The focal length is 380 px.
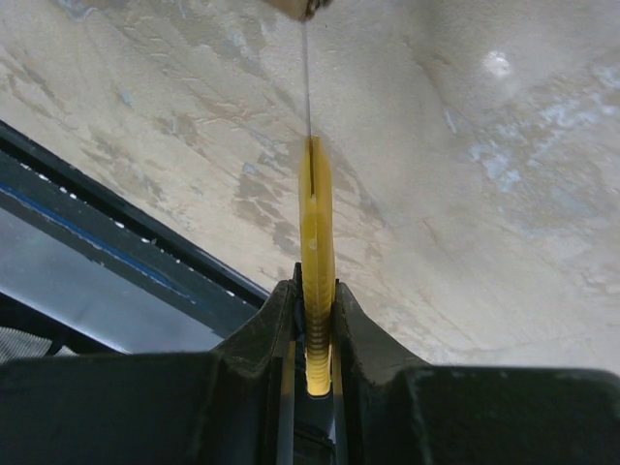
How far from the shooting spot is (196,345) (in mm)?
538

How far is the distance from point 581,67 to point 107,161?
0.877ft

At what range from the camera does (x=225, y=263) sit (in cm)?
32.2

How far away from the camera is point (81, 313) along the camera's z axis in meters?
0.616

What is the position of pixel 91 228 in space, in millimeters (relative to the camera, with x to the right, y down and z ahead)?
(-206, -9, 344)

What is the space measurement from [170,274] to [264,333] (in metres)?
0.310

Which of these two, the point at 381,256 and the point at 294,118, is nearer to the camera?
the point at 294,118

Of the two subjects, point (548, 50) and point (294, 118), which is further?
point (294, 118)

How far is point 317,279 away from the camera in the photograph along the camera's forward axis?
0.348 feet

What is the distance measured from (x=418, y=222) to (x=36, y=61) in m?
0.224

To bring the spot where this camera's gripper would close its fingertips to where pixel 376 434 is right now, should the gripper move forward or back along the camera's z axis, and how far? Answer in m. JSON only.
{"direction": "back", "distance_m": 0.097}

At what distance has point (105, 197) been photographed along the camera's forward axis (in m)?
0.305

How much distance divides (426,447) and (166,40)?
18.7cm

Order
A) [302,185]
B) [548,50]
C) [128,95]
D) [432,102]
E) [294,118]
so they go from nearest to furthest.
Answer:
[302,185]
[548,50]
[432,102]
[294,118]
[128,95]

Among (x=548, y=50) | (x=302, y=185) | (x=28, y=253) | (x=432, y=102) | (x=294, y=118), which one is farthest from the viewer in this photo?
(x=28, y=253)

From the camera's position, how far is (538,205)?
0.170m

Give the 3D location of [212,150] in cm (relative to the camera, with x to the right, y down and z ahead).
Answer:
(-5.9, -4.9, 21.4)

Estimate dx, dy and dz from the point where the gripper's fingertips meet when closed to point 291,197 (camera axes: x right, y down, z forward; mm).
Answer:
(-14, -42, 75)

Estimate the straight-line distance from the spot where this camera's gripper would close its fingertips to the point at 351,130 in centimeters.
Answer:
7.2

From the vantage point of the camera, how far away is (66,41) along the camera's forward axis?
185 mm

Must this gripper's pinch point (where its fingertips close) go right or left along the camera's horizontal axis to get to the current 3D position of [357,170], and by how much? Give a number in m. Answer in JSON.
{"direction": "right", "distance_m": 0.021}

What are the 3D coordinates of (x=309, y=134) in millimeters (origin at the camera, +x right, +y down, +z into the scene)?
(-4, -50, 182)

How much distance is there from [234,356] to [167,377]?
0.043 m

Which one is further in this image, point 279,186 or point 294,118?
point 279,186

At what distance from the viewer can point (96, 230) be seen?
34.5cm

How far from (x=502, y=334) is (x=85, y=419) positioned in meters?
0.283

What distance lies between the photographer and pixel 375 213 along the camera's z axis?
0.211 metres
